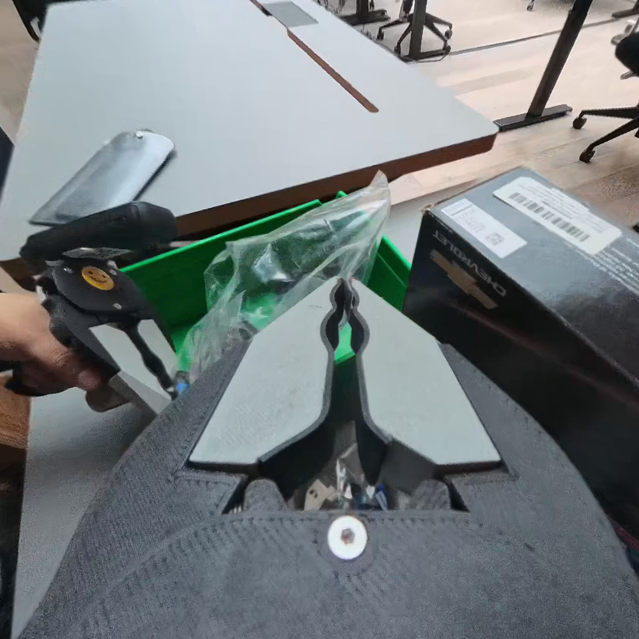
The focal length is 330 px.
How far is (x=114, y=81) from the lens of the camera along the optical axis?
0.715m

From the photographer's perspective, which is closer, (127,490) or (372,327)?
(127,490)

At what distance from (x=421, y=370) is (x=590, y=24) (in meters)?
4.667

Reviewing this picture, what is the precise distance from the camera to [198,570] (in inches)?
1.91

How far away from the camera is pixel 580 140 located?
1790 mm

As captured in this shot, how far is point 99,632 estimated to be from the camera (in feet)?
0.145

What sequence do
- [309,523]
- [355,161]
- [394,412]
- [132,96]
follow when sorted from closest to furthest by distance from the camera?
1. [309,523]
2. [394,412]
3. [355,161]
4. [132,96]

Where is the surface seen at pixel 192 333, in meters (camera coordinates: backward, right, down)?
(-0.315, -0.114, 0.013)

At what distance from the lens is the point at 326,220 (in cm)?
17.5

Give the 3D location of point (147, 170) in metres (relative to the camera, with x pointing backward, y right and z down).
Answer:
(-0.500, -0.247, -0.220)

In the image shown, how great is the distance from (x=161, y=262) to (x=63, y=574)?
1.208 ft

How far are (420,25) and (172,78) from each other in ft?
8.686

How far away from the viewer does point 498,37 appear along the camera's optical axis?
2757 millimetres

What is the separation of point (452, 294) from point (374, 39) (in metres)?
3.821

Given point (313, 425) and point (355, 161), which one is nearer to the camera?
point (313, 425)

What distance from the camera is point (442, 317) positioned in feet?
0.615

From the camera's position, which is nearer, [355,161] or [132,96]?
[355,161]

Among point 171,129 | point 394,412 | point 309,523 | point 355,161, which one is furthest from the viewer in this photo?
point 171,129

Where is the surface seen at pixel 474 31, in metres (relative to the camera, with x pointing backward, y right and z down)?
(-2.858, 1.453, -2.673)

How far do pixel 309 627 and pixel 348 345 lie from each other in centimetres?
25.9

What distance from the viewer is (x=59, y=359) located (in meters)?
0.262

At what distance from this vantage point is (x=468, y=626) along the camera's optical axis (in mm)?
41

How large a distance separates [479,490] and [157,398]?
267mm
